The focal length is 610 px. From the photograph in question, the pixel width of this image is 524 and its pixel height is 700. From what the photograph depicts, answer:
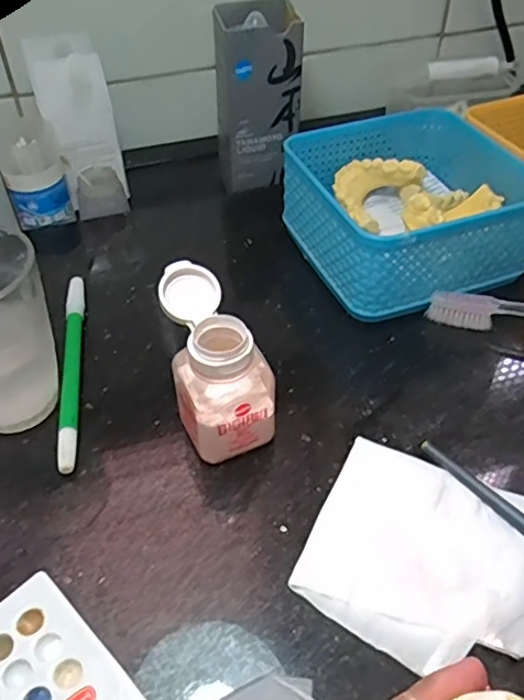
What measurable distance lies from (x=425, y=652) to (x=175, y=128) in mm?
657

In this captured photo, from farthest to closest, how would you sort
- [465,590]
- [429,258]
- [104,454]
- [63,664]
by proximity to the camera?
[429,258] → [104,454] → [465,590] → [63,664]

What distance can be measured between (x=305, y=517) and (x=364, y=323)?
14.0 centimetres

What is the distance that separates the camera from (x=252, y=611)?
25.5cm

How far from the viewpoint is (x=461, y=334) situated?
371 millimetres

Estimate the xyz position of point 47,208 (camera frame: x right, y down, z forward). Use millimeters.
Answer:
(-155, -103, 442)

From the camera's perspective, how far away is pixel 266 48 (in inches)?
16.36

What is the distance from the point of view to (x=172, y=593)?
0.850 ft

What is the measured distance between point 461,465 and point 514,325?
111mm

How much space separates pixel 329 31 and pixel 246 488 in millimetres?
576

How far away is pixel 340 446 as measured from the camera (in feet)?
1.025

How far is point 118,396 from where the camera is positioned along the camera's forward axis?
33.7 centimetres

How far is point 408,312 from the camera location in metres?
0.377

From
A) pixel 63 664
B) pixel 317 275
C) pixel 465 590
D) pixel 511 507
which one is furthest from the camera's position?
pixel 317 275

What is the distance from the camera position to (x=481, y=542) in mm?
273

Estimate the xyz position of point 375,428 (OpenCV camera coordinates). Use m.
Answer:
(0.059, 0.041, 0.320)

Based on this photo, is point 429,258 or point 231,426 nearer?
point 231,426

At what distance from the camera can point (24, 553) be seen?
0.273 metres

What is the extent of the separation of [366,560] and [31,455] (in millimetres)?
172

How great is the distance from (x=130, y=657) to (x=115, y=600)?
0.081 ft

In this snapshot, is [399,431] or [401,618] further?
[399,431]

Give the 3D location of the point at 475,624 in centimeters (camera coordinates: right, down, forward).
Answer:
(8.4, 10.9, 24.2)

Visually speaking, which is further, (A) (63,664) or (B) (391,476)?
(B) (391,476)
